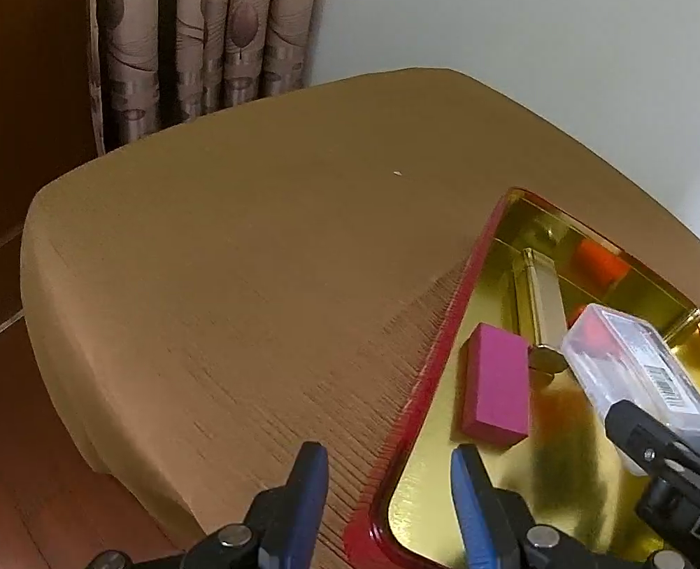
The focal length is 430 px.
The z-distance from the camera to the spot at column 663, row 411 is 6.1 inches.
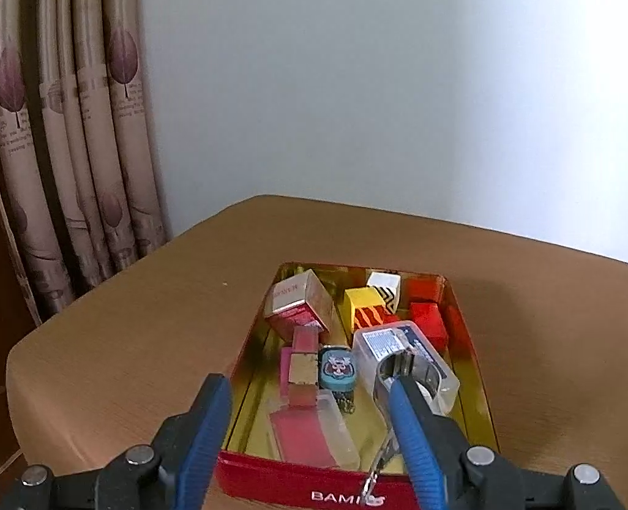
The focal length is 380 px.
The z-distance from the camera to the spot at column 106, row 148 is 28.1 inches.
